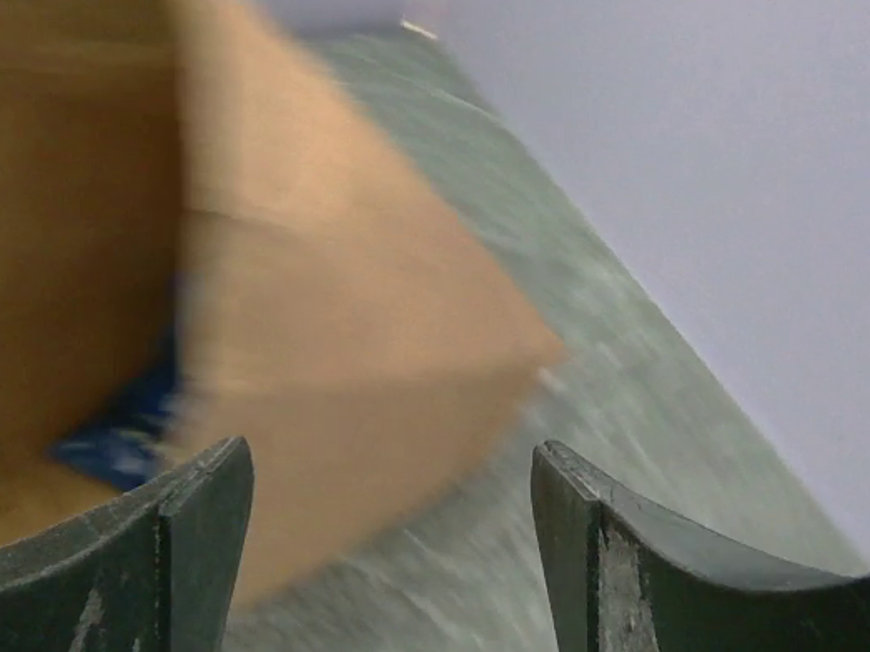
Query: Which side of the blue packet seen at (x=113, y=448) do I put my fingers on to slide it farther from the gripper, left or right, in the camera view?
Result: right
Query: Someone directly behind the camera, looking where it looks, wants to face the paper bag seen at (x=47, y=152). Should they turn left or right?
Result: left
